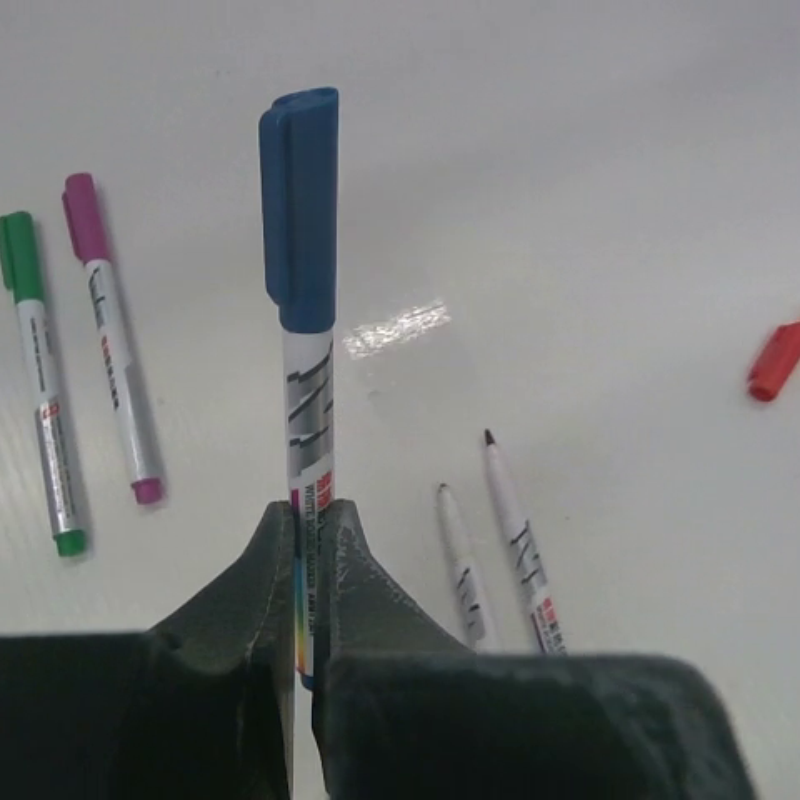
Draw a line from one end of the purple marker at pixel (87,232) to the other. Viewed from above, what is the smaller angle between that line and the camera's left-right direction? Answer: about 71 degrees
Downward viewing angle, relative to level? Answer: about 69 degrees
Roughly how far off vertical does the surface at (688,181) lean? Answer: about 90 degrees
